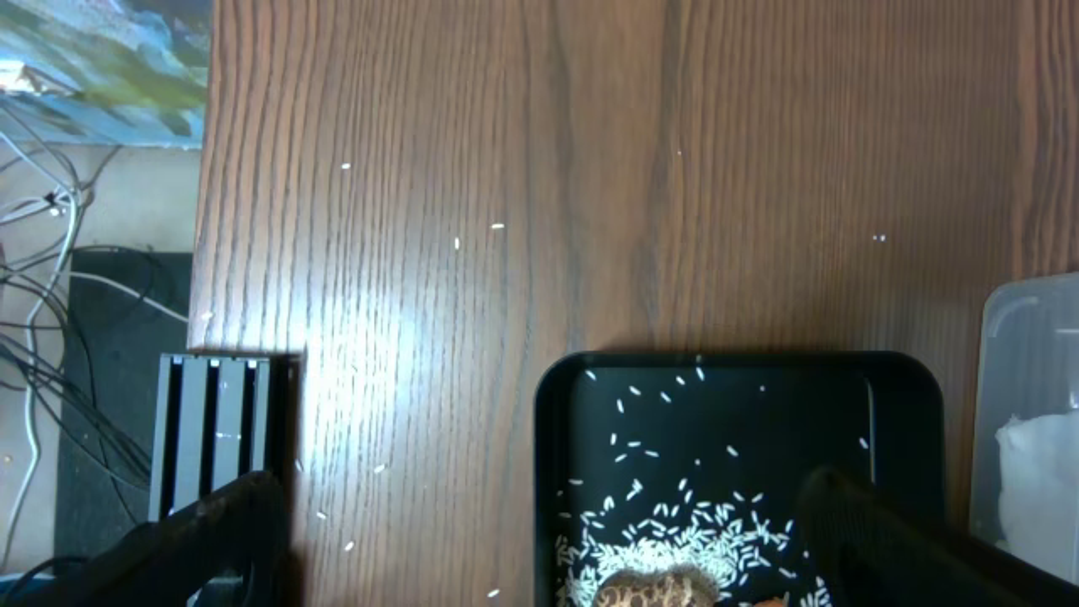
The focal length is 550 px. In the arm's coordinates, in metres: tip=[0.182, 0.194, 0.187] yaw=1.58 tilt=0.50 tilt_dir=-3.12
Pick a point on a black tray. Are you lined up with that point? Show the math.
Black tray: at (793, 407)
Spot straight below the gripper: (542, 392)
Error right in the image ≈ 0.132 m
Error up in the image ≈ -0.009 m
Image right, in the arm's axes = (cos(yaw), sin(yaw)) = (cos(1.58), sin(1.58)) = (-0.009, 1.000)
Image up, in the arm's axes = (-sin(yaw), cos(yaw)) = (-1.000, -0.009)
Move = error right * image right + error up * image up = 0.132 * (-0.009, 1.000) + (-0.009) * (-1.000, -0.009) = (0.008, 0.132) m
New position = tip + move = (0.182, 0.194) + (0.008, 0.132) = (0.190, 0.326) m
Length of the move = sqrt(0.008^2 + 0.132^2) = 0.132 m
Lined up (within 0.02 m)? 0.132 >= 0.02, so no
